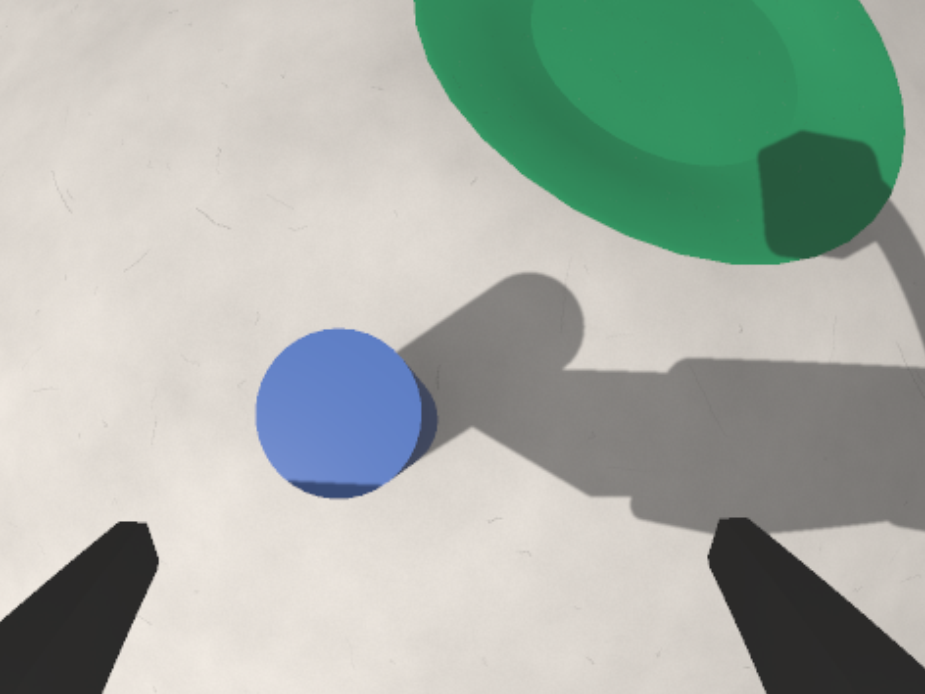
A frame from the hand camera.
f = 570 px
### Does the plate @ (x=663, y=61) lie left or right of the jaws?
right

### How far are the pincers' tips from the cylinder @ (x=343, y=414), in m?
0.030 m

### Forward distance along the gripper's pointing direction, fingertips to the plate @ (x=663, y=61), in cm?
13.4 cm

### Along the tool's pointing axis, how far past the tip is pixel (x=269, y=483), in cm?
7.6 cm

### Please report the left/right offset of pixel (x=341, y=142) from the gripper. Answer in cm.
3.1 cm to the left

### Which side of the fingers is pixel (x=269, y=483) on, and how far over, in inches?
2.0 in to the left

